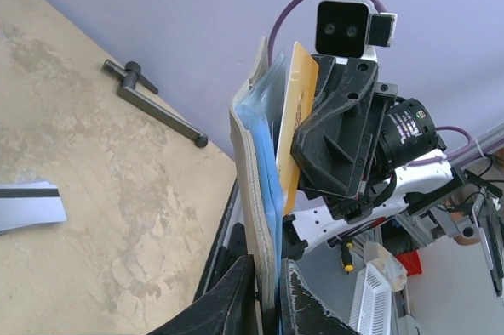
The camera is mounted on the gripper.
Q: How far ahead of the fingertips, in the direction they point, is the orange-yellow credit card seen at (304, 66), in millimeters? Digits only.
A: 92
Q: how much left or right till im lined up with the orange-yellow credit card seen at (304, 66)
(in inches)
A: 0.7 to the right
